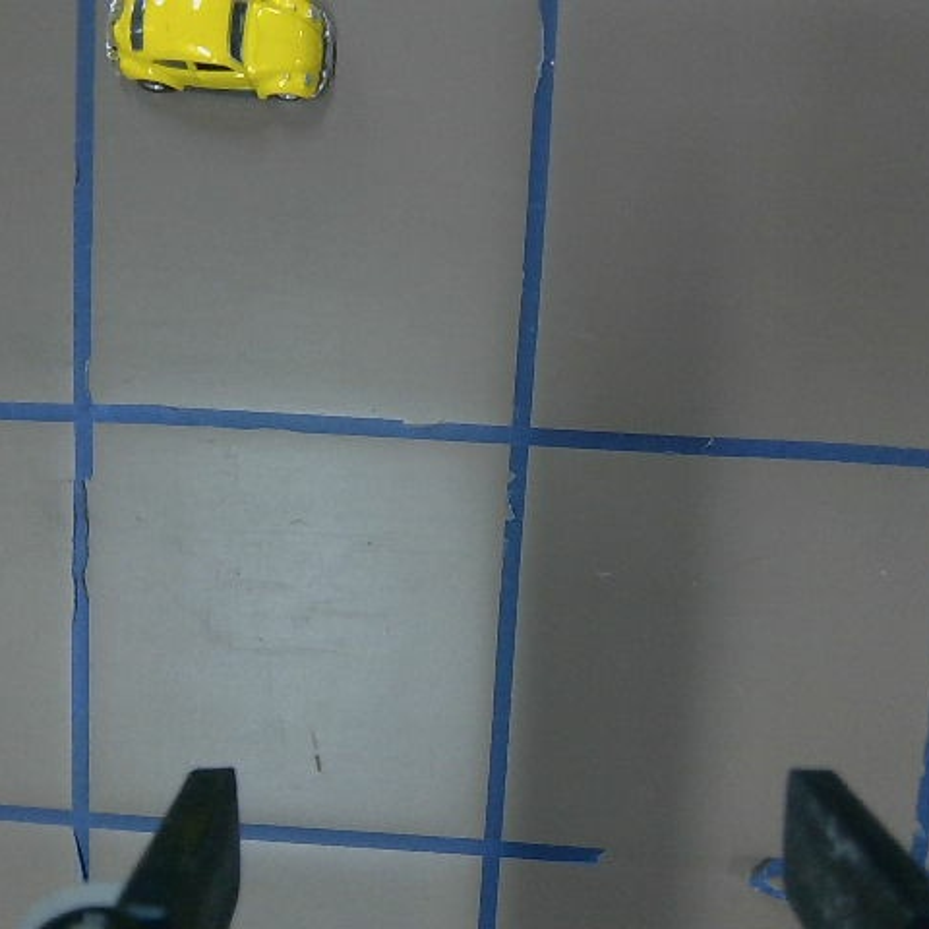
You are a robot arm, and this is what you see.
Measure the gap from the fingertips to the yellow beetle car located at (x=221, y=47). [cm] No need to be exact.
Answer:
approximately 40 centimetres
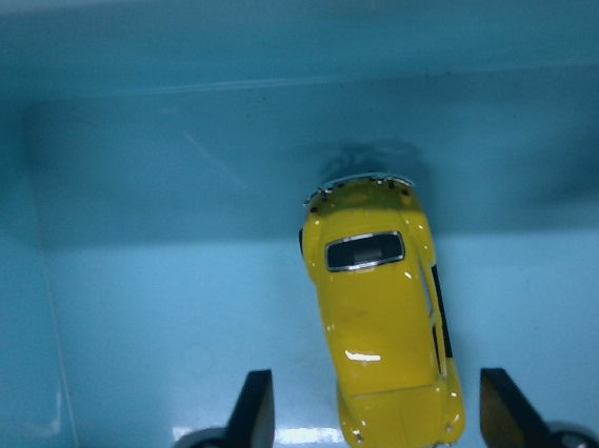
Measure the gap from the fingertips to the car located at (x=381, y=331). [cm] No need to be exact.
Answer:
approximately 2 centimetres
